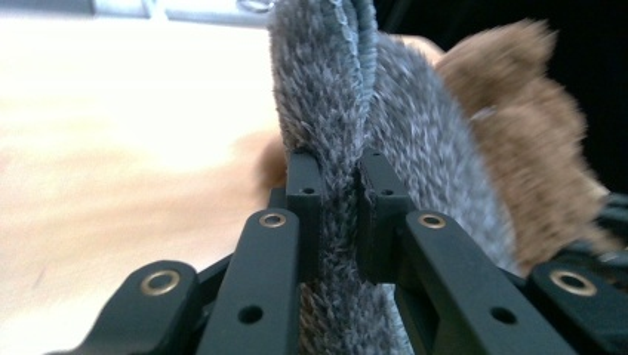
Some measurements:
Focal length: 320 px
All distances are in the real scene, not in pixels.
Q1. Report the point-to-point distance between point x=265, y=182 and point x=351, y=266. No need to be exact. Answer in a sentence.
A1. I get 18 cm.

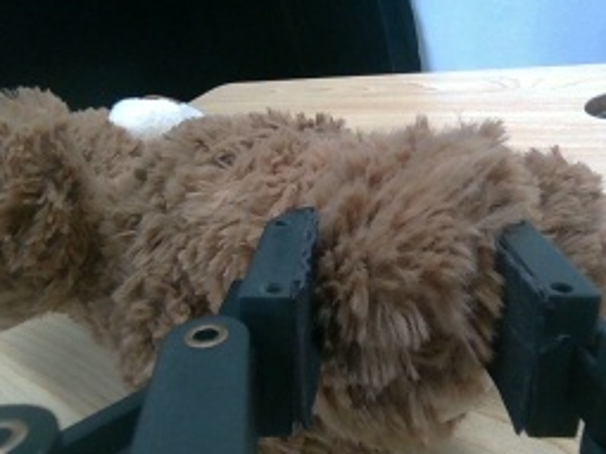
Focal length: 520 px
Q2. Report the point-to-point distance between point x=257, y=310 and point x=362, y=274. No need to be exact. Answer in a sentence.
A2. I get 2 cm.

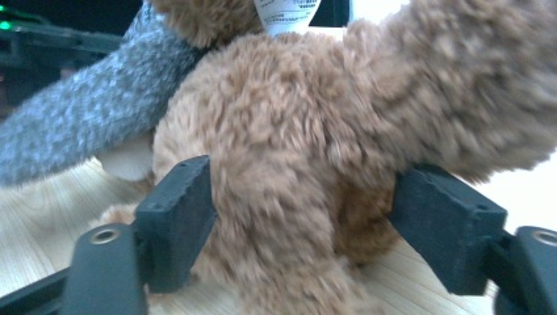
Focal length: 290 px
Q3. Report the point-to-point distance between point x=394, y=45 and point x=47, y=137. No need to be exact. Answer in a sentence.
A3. I get 18 cm.

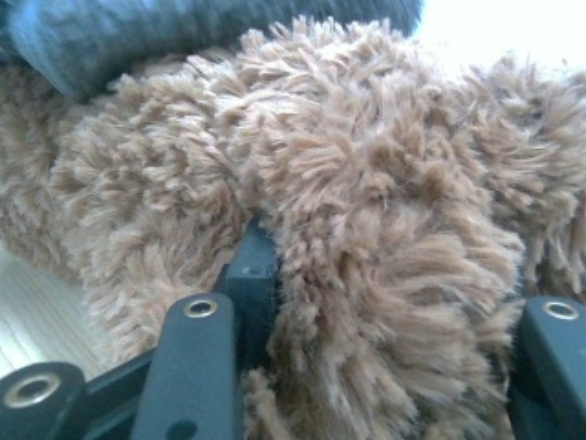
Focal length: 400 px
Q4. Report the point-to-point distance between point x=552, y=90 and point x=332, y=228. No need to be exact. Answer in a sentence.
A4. I get 5 cm.

